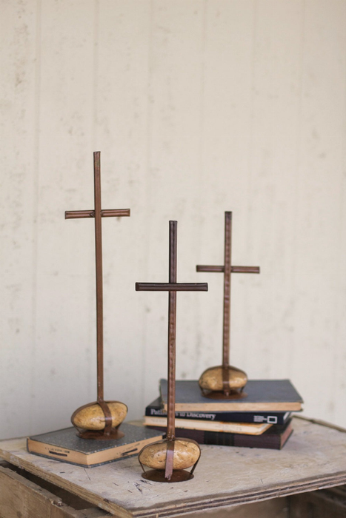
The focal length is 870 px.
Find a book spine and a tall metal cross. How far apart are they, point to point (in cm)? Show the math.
Book spine: pixel (235, 439), depth ≈ 137.7 cm
Tall metal cross: pixel (171, 323), depth ≈ 121.2 cm
Offset across the image ≈ 22.0 cm
Depth offset = 137.7 - 121.2 = 16.5 cm
Straight-line distance = sqrt(offset across the image^2 + depth offset^2) = sqrt(22.0^2 + 16.5^2) = 27.5 cm
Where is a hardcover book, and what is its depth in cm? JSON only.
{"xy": [219, 415], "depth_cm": 137.4}
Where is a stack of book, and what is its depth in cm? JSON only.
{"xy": [230, 415], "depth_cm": 137.2}
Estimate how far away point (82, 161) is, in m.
1.609
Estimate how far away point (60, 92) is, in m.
1.589
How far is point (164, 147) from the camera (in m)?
1.702
